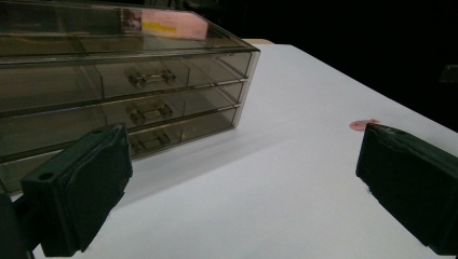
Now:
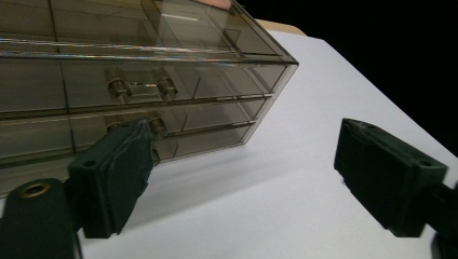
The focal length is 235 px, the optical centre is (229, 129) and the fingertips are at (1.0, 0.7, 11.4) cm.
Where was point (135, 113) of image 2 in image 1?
[147, 99]
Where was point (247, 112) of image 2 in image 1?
[230, 98]
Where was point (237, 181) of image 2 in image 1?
[234, 153]
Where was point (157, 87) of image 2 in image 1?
[160, 77]
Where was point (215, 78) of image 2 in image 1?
[200, 69]
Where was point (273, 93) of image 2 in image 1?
[247, 78]
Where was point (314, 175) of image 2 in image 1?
[299, 143]
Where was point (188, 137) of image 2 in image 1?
[189, 121]
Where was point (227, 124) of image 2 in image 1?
[217, 109]
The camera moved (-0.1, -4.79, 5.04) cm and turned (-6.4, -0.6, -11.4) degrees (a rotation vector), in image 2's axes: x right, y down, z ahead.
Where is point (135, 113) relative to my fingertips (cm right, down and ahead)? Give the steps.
Same point in image 1: (147, 99)
Lens distortion: small
With the camera's turn undone = (147, 99) rotated by (6.4, 0.6, 11.4) degrees = (158, 56)
Parallax in y = 56 - 113 = -57 px
Pixels from centre = 56 - 129 = -73 px
Depth = (focal length * move down - pixels from centre * move ahead) / parallax = (235 * (-4.79) - (-73) * 5.04) / (-57) = (-1125.65 - (-367.92)) / (-57) = -757.73 / (-57) = 13.3 cm
Right of the camera = (x - centre x) * depth / focal length = (135 - 229) * 13.3 / 235 = -5.3 cm
Down from the camera = (y - centre y) * depth / focal length = (113 - 129) * 13.3 / 235 = -0.9 cm
From the fingertips = (right, down, depth) - fingertips = (-5.3, -0.9, 13.3) - (1.0, 0.7, 11.4) = (-6.3, -1.6, 1.9) cm
If I closed now, would that point be between the fingertips? no
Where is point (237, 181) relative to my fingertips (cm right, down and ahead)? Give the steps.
Same point in image 1: (234, 153)
Lens distortion: small
With the camera's turn undone = (234, 153) rotated by (6.4, 0.6, 11.4) degrees = (234, 128)
Parallax in y = 128 - 181 = -53 px
Pixels from centre = 128 - 129 = -1 px
Depth = (focal length * move down - pixels from centre * move ahead) / parallax = (235 * (-4.79) - (-1) * 5.04) / (-53) = (-1125.65 - (-5.04)) / (-53) = -1120.61 / (-53) = 21.1 cm
Right of the camera = (x - centre x) * depth / focal length = (237 - 229) * 21.1 / 235 = 0.7 cm
Down from the camera = (y - centre y) * depth / focal length = (181 - 129) * 21.1 / 235 = 4.7 cm
From the fingertips = (right, down, depth) - fingertips = (0.7, 4.7, 21.1) - (1.0, 0.7, 11.4) = (-0.3, 4.0, 9.7) cm
If I closed now, would that point be between the fingertips? no
